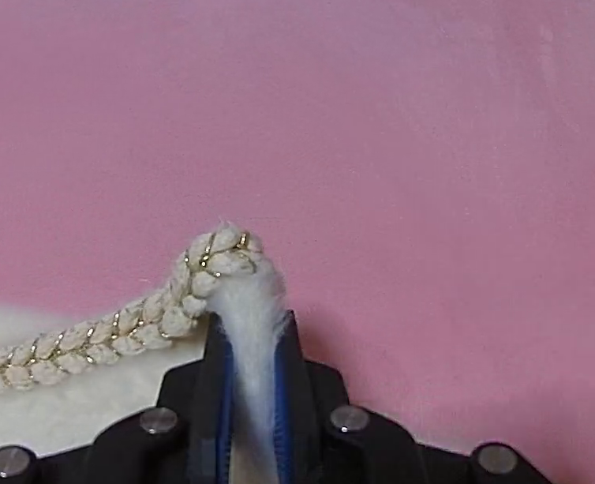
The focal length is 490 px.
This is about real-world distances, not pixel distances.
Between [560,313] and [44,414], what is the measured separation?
19.5cm

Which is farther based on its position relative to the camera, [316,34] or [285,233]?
[316,34]

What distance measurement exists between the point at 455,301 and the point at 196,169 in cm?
13.8

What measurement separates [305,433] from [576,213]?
176 millimetres

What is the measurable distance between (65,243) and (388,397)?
6.35 inches

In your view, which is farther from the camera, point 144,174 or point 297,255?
point 144,174

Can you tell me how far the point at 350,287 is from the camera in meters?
0.19

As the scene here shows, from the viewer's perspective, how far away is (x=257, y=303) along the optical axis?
12.3 cm

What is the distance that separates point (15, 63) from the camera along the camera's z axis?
1.088 feet

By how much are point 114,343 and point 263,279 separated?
6.2 centimetres

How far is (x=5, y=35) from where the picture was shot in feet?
1.21

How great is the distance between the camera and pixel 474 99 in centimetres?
24.8

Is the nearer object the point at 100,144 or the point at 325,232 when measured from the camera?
the point at 325,232

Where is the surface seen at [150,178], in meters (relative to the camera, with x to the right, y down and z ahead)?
(-0.074, -0.031, 0.235)

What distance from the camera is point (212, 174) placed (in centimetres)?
23.2

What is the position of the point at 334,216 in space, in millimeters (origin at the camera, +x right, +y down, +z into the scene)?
(16, -11, 209)

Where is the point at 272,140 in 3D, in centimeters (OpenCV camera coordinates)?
(-1.2, -5.2, 24.3)

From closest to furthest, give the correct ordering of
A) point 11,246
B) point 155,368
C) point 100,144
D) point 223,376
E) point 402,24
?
point 223,376 → point 155,368 → point 11,246 → point 100,144 → point 402,24

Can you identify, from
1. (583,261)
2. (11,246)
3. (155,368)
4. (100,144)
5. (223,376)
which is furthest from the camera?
(100,144)

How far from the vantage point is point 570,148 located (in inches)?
8.69

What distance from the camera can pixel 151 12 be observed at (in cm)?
35.0

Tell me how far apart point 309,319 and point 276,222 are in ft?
0.16

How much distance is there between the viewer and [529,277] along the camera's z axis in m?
0.18
